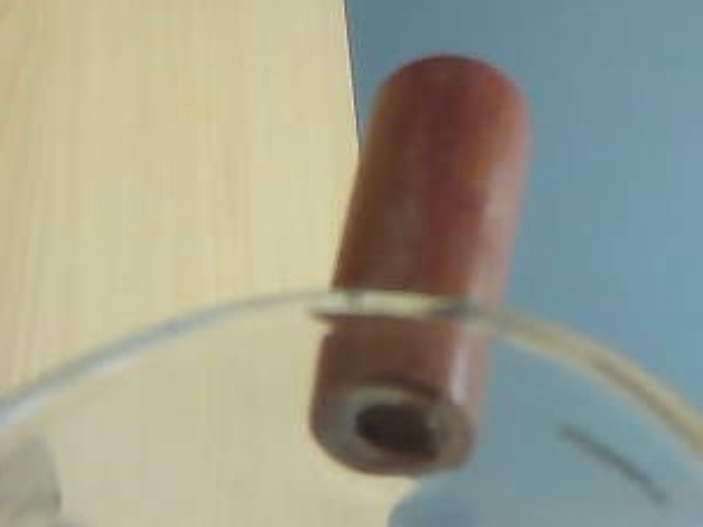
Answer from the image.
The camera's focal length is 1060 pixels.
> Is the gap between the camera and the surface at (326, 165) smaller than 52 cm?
Nope.
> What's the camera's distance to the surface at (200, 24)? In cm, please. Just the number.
64.1
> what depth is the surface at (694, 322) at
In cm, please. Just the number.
166.0
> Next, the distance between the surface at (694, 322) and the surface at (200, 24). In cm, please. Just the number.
122.4
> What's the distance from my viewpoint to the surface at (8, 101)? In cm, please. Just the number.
47.4
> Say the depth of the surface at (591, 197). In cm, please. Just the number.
181.2
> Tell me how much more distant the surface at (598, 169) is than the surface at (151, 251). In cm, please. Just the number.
127.4
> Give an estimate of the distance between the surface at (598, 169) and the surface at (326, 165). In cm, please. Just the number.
114.9
